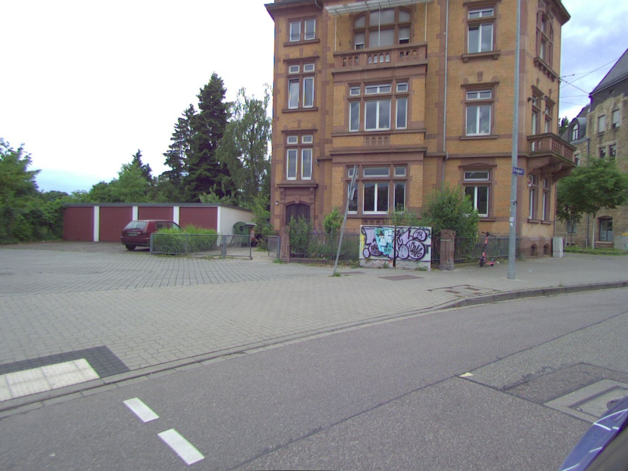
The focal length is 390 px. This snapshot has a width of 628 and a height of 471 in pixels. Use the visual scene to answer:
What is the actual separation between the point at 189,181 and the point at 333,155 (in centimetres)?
3700

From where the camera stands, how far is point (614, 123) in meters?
42.6

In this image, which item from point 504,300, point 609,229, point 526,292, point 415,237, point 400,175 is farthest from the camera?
point 609,229

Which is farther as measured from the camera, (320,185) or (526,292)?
(320,185)

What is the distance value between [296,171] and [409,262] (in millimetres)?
9717

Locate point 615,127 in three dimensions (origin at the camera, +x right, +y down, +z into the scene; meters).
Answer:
(31.38, -10.82, 42.28)

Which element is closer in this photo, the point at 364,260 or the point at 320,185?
the point at 364,260

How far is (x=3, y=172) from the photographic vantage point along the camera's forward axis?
82.0 ft

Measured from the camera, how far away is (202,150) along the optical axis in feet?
159

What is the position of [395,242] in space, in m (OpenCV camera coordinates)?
(2.70, 0.22, 13.18)

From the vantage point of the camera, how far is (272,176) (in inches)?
831

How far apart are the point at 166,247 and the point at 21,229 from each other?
11.5 m

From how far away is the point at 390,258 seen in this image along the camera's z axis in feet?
43.5

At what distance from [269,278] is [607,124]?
4876cm

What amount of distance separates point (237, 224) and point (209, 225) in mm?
1764

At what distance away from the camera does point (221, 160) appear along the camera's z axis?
39063 millimetres

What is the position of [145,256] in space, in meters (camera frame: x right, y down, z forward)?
(-6.86, 0.81, 15.52)

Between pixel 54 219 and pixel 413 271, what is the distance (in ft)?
73.5

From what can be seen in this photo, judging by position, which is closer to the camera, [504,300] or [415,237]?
[504,300]

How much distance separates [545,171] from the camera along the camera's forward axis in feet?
65.3

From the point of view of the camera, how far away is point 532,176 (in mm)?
19883

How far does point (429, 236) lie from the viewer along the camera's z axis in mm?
12968

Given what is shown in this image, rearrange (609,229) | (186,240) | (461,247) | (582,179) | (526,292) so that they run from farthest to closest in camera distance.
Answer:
(609,229), (582,179), (186,240), (461,247), (526,292)
